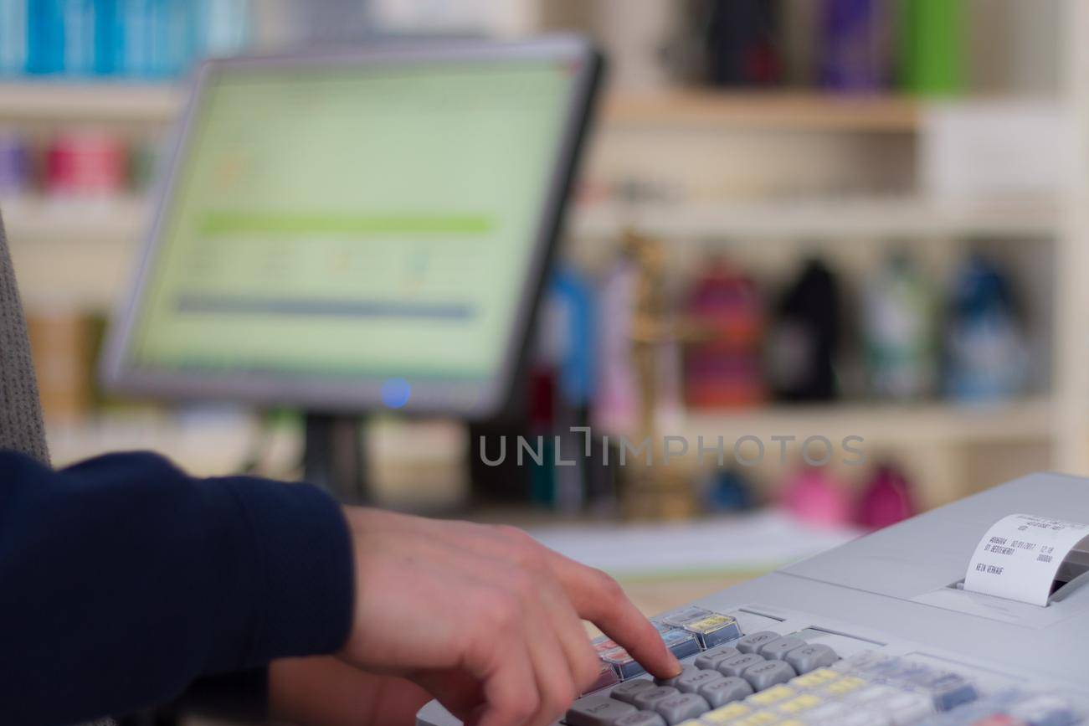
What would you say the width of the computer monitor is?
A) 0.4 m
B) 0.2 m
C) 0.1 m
A
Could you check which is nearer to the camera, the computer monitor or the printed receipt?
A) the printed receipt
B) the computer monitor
A
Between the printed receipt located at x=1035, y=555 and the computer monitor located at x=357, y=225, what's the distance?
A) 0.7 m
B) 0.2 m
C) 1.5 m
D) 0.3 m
A
